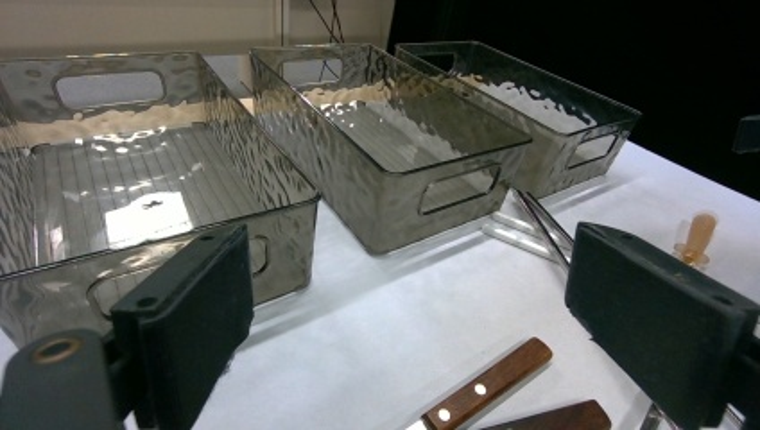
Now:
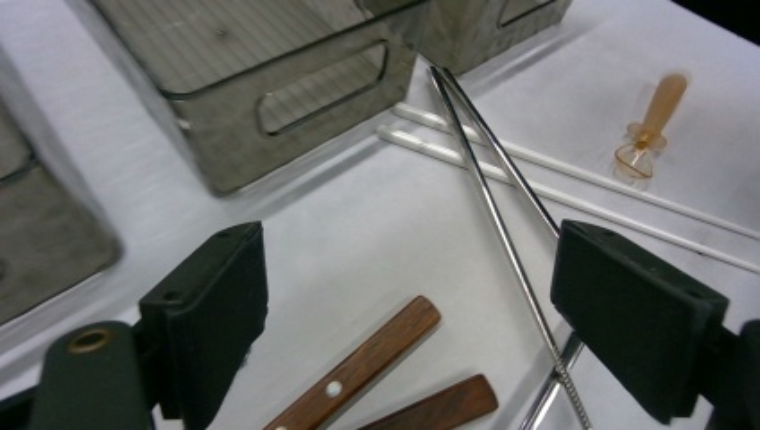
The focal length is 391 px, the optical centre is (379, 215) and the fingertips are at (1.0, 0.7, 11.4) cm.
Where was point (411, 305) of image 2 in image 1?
[528, 343]
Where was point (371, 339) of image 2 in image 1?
[503, 360]
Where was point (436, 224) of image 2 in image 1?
[535, 294]
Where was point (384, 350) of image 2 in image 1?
[513, 369]
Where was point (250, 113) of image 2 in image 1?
[418, 195]
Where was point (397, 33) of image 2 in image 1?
[507, 160]
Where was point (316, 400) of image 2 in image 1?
[468, 395]
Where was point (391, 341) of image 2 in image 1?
[518, 363]
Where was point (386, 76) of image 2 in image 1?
[493, 189]
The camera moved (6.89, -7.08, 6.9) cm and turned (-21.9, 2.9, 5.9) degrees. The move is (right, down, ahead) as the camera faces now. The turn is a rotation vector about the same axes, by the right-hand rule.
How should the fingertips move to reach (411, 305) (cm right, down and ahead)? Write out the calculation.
Match in image 1: (528, 343)
Lens distortion: small
Corrected for the turn = (528, 343) rotated by (21.9, -2.9, -5.9) degrees = (504, 175)
Shift in y = 175 − 305 = -130 px
Pixels from centre = 175 − 215 = -40 px
Depth = (focal length × move down − pixels from centre × move ahead) ÷ shift = (391 × (-7.08) − (-40) × 6.9) ÷ (-130) = (-2768.28 − (-276)) ÷ (-130) = -2492.28 ÷ (-130) = 19.2 cm
Right of the camera = (x − centre x) × depth ÷ focal length = (411 − 379) × 19.2 ÷ 391 = 1.6 cm
Down from the camera = (y − centre y) × depth ÷ focal length = (305 − 215) × 19.2 ÷ 391 = 4.4 cm
From the fingertips = (right, down, depth) − fingertips = (1.6, 4.4, 19.2) − (1.0, 0.7, 11.4) = (0.6, 3.7, 7.8) cm
Between the fingers? no
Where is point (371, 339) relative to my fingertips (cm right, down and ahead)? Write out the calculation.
Match in image 1: (503, 360)
Lens distortion: small
Corrected for the turn = (503, 360) rotated by (21.9, -2.9, -5.9) degrees = (481, 192)
Shift in y = 192 − 339 = -147 px
Pixels from centre = 192 − 215 = -23 px
Depth = (focal length × move down − pixels from centre × move ahead) ÷ shift = (391 × (-7.08) − (-23) × 6.9) ÷ (-147) = (-2768.28 − (-158.7)) ÷ (-147) = -2609.58 ÷ (-147) = 17.8 cm
Right of the camera = (x − centre x) × depth ÷ focal length = (371 − 379) × 17.8 ÷ 391 = -0.4 cm
Down from the camera = (y − centre y) × depth ÷ focal length = (339 − 215) × 17.8 ÷ 391 = 5.6 cm
From the fingertips = (right, down, depth) − fingertips = (-0.4, 5.6, 17.8) − (1.0, 0.7, 11.4) = (-1.4, 4.9, 6.4) cm
Between the fingers? no
